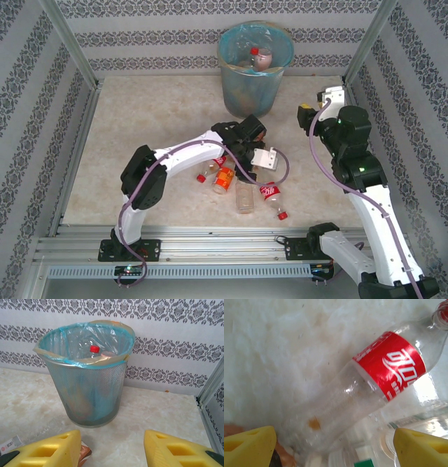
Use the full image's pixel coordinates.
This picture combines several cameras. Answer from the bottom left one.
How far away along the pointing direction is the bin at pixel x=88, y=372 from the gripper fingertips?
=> 0.220 m
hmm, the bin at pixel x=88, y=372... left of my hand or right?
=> left
